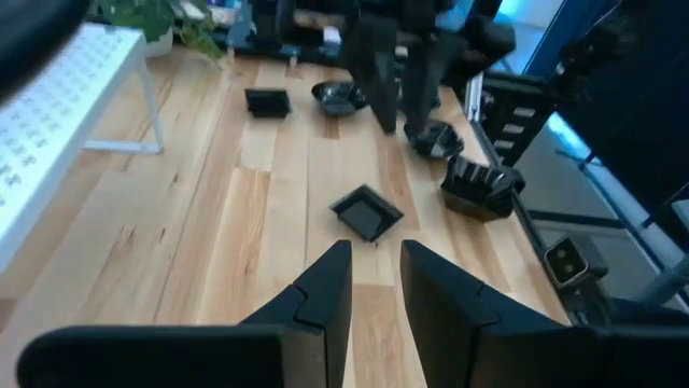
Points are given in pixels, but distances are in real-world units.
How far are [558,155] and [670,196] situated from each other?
0.588 meters

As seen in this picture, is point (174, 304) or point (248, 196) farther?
point (248, 196)

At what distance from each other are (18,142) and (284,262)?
21.3 cm

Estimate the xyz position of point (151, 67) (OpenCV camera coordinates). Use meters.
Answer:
(-0.297, -0.198, 0.525)

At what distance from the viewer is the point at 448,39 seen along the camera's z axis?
26.2cm

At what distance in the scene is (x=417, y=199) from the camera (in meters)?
0.440

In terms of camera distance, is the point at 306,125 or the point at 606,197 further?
the point at 606,197

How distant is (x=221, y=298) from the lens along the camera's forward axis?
0.995 ft

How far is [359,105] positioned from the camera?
534mm

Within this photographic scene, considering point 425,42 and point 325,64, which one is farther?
point 325,64

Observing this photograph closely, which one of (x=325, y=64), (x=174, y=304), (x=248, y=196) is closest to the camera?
(x=174, y=304)

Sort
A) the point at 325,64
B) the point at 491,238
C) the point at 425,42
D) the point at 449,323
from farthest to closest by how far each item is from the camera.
the point at 325,64 > the point at 491,238 > the point at 425,42 > the point at 449,323

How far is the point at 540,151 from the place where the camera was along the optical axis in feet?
7.179

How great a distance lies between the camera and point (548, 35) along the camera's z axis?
8.918 feet

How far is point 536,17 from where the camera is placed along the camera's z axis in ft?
10.759

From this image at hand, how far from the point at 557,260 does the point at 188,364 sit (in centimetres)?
42.8

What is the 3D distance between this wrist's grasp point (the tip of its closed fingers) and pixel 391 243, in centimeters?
27.8

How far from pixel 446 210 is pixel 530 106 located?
427 millimetres

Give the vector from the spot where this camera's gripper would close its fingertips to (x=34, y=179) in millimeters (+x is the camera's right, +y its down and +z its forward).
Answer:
(-179, -29, 77)

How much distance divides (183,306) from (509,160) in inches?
29.53

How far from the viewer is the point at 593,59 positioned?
0.634 meters

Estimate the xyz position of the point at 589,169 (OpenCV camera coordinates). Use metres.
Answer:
(1.496, -0.172, 2.130)

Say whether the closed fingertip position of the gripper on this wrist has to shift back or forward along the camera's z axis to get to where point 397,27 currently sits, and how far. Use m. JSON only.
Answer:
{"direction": "forward", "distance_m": 0.137}

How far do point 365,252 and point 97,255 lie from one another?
0.249 metres

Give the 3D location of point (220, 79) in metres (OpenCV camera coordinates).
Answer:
(-0.197, -0.184, 0.540)

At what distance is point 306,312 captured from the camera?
0.206ft

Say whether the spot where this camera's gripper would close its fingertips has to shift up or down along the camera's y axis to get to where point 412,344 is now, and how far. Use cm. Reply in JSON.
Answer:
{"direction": "down", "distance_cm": 11.1}
